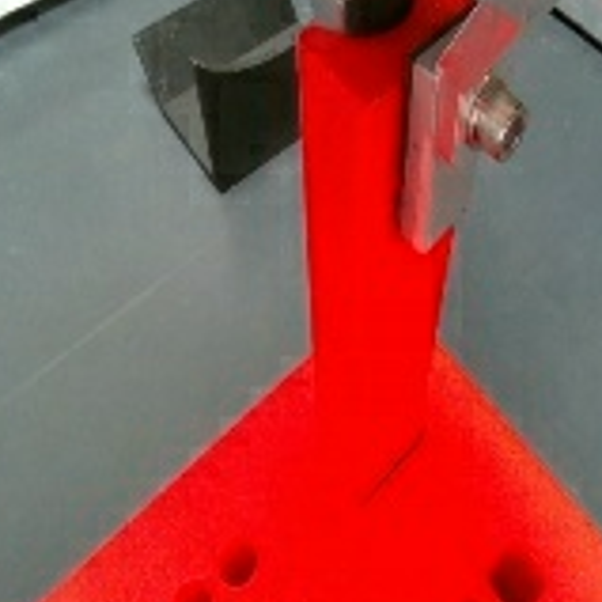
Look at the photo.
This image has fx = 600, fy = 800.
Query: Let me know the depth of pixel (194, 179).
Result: 0.400 metres.
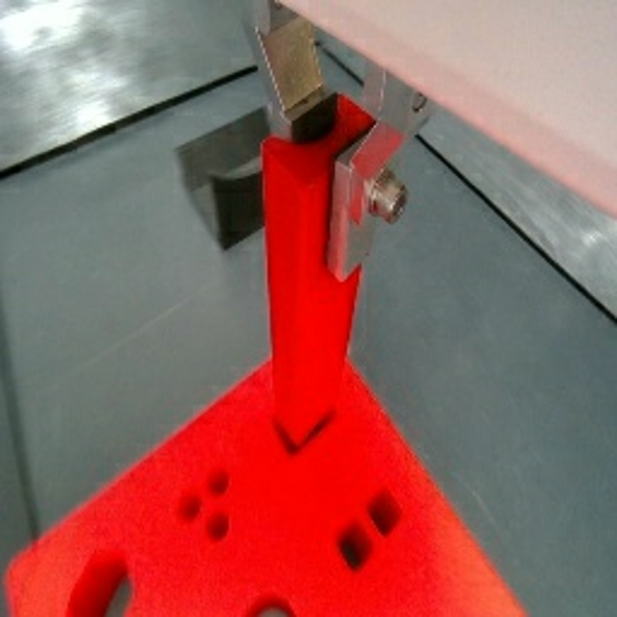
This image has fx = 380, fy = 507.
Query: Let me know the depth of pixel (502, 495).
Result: 0.290 metres.
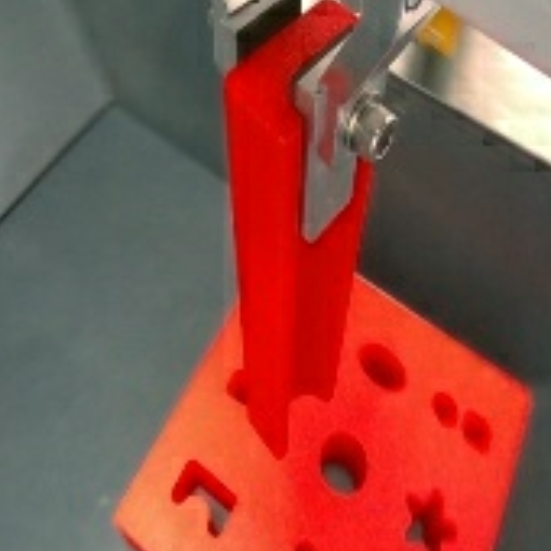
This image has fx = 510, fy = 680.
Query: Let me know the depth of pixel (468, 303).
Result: 0.457 metres.
